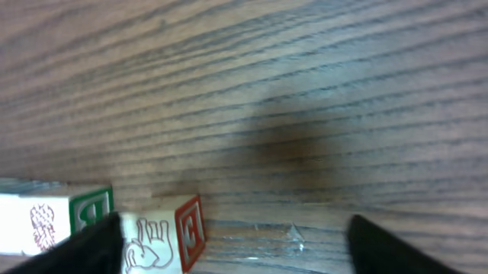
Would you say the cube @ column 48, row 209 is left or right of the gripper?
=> left
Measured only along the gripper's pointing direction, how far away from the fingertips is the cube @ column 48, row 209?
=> around 0.8 in
